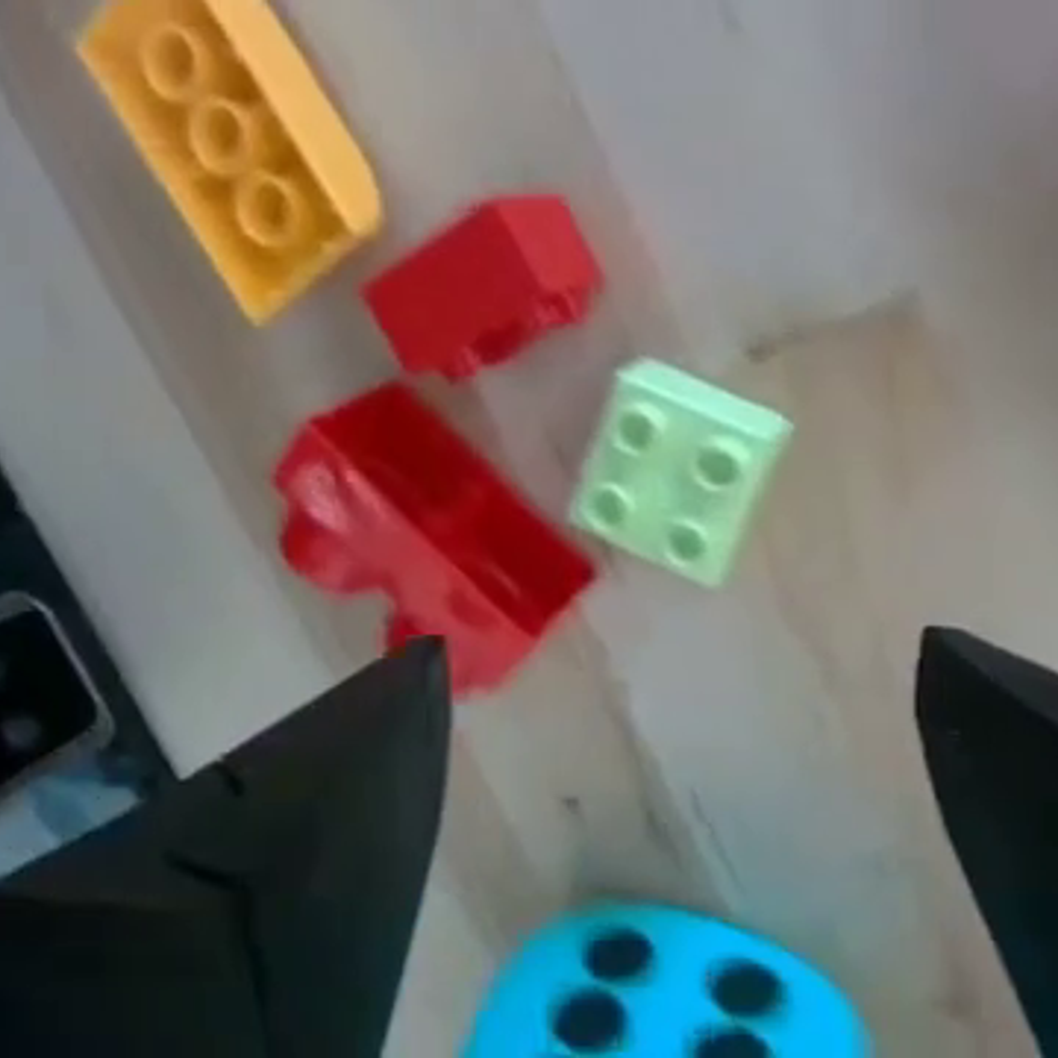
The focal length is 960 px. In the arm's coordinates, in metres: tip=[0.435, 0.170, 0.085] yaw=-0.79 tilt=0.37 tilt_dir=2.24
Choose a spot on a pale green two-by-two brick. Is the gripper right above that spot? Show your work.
Pale green two-by-two brick: at (686, 451)
Going straight down, the gripper lands at: (832, 491)
Offset right in the picture ≈ -0.023 m
Offset up in the picture ≈ 0.010 m
Picture right, in the arm's axes = (cos(yaw), sin(yaw)) = (cos(-0.79), sin(-0.79)) = (0.704, -0.710)
Picture up, in the arm's axes = (-sin(yaw), cos(yaw)) = (0.710, 0.704)
Move = offset right × picture right + offset up × picture up = -0.023 × (0.704, -0.710) + 0.010 × (0.710, 0.704) = (-0.009, 0.023) m
Goal = tip + move = (0.435, 0.170) + (-0.009, 0.023) = (0.426, 0.193) m
Length of the move = √((-0.009)² + 0.023²) = 0.025 m
Lined up (within 0.02 m)? 0.025 ≥ 0.02, so no
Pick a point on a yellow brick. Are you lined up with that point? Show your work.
Yellow brick: at (195, 63)
Going straight down, the gripper lands at: (832, 491)
Offset right in the picture ≈ -0.118 m
Offset up in the picture ≈ 0.078 m
Picture right, in the arm's axes = (cos(yaw), sin(yaw)) = (cos(-0.79), sin(-0.79)) = (0.704, -0.710)
Picture up, in the arm's axes = (-sin(yaw), cos(yaw)) = (0.710, 0.704)
Move = offset right × picture right + offset up × picture up = -0.118 × (0.704, -0.710) + 0.078 × (0.710, 0.704) = (-0.028, 0.139) m
Goal = tip + move = (0.435, 0.170) + (-0.028, 0.139) = (0.407, 0.309) m
Length of the move = √((-0.028)² + 0.139²) = 0.142 m
Lined up (within 0.02 m)? 0.142 ≥ 0.02, so no
